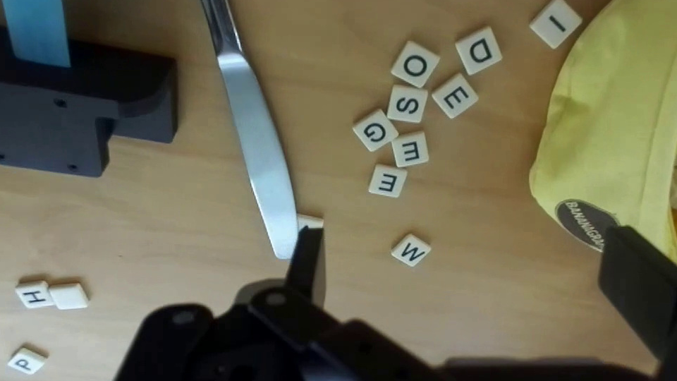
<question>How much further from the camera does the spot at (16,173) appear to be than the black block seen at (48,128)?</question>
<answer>6.9 centimetres.</answer>
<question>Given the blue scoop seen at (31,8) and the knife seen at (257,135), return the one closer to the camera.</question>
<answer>The blue scoop.</answer>
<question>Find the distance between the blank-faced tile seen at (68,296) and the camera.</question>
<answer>34.6 centimetres.</answer>
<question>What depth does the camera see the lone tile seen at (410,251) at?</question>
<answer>32.7 centimetres.</answer>
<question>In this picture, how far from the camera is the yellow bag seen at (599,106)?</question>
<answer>24.0 centimetres.</answer>
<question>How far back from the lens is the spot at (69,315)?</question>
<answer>35.9 centimetres.</answer>
